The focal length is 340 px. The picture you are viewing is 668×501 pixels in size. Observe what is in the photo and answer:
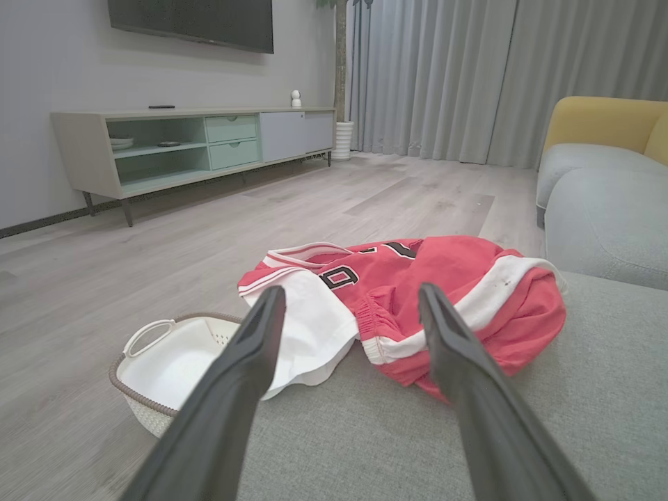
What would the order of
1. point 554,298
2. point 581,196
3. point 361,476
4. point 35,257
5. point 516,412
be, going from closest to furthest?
point 516,412 < point 361,476 < point 554,298 < point 581,196 < point 35,257

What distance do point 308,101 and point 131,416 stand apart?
3.24m

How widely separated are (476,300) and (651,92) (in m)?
3.96

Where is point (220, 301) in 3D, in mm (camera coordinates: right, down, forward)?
(-357, 162, 1082)

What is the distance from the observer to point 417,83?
3687 millimetres

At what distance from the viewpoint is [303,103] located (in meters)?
3.31

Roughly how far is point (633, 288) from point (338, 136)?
3.24m

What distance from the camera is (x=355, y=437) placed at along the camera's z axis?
0.784 feet

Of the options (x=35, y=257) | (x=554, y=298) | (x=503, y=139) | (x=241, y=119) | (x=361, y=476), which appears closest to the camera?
(x=361, y=476)

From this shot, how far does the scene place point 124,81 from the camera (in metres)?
1.86

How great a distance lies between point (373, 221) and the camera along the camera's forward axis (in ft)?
5.93

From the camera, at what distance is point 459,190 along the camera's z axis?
2511 mm

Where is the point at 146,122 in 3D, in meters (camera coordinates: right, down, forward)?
(-0.962, -0.660, 1.790)

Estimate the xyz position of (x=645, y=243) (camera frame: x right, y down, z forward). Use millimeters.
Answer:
(614, -16, 626)

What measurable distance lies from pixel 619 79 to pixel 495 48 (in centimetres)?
113.3

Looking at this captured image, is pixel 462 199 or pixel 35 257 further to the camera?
pixel 462 199

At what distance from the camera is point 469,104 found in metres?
3.51

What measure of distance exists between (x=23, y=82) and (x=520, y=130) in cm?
378.1

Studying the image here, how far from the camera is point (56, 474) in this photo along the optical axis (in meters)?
0.57

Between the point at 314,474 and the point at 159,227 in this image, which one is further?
the point at 159,227

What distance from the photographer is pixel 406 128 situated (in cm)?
390.0

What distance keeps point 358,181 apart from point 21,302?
6.864 ft

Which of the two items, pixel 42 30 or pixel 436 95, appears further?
pixel 436 95
